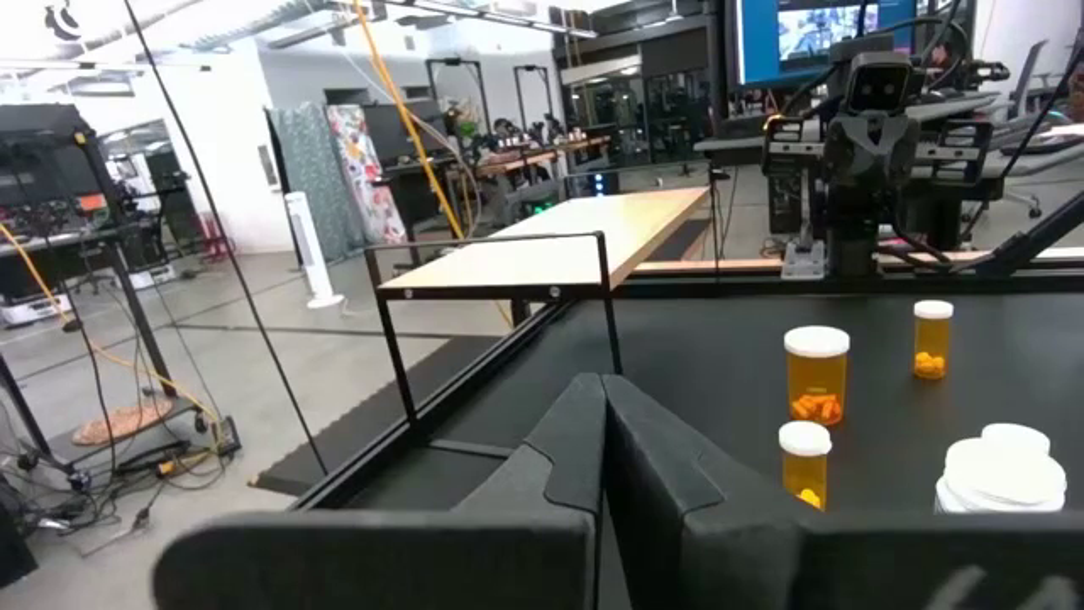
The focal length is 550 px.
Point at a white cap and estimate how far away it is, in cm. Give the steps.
Pixel: (810, 341)
Endpoints: (785, 341), (849, 341)
Size in the image = 849 - 785 = 64 px
Real size: about 4.6 cm
Depth = focal length * real size / size in the image = 550 * 4.6 / 64 = 39.5 cm
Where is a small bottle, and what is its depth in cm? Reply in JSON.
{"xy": [803, 434], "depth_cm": 31.5}
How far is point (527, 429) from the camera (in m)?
0.492
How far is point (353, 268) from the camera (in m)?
5.151
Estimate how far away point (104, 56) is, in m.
4.809
